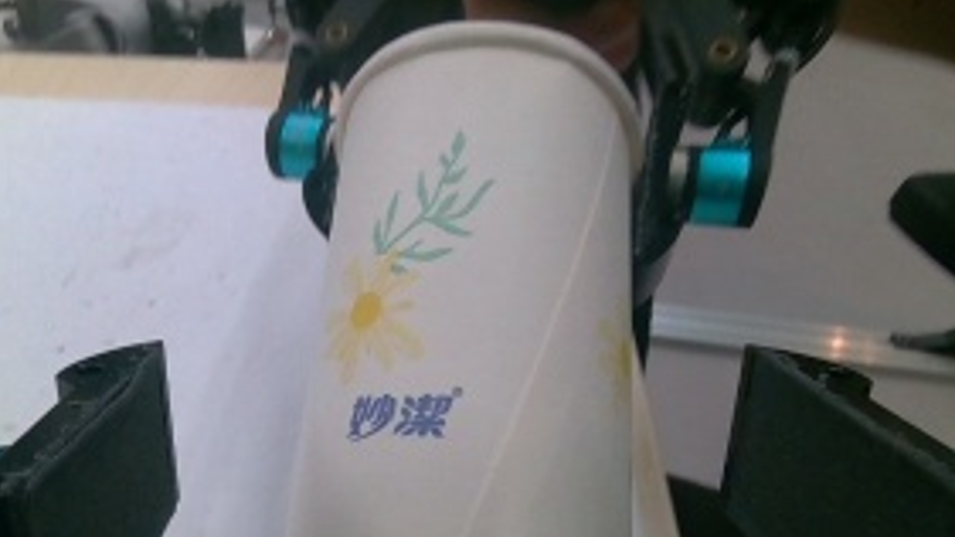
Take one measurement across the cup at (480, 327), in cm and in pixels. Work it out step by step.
Real span ≈ 4.7 cm
Endpoints: (326, 324), (628, 330)
Span in pixels = √((628 − 326)² + (330 − 324)²) = 302 px
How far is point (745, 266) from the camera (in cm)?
132.3
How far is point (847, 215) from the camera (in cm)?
144.4
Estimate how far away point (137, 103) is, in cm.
46.3
